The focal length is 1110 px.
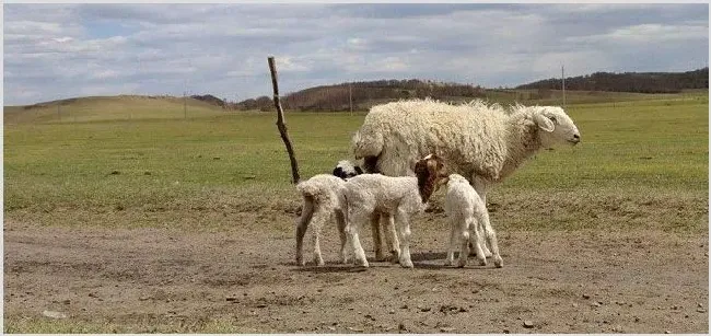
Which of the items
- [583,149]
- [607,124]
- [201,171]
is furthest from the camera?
[607,124]

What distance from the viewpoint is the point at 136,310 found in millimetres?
10141

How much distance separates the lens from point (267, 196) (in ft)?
61.6

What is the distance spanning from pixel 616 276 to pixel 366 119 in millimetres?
3443

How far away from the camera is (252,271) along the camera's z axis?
11.8m

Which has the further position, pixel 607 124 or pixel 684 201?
pixel 607 124

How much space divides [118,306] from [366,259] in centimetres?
307

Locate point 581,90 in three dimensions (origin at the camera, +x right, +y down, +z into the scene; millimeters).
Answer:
(14846, -5104, 73250)

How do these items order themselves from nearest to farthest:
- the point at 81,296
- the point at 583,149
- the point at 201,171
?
1. the point at 81,296
2. the point at 201,171
3. the point at 583,149

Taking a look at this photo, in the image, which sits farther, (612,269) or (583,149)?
(583,149)

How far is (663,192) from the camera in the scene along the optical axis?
703 inches

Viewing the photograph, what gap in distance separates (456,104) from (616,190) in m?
4.80

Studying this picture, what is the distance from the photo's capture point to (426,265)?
12000 millimetres

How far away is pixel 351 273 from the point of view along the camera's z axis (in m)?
11.2

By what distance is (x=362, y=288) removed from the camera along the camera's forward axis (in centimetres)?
1044

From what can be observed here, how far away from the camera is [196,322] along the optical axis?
9320mm

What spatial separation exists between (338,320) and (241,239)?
6097mm

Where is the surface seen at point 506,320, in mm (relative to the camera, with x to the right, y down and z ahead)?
(1244, 1248, 9148)

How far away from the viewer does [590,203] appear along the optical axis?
16.6 meters

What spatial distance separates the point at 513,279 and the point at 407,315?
1.70m

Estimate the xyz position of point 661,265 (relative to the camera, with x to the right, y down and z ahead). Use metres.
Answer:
(3.32, 1.06, 12.12)

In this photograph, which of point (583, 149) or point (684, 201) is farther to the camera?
point (583, 149)

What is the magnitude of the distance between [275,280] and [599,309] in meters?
3.34
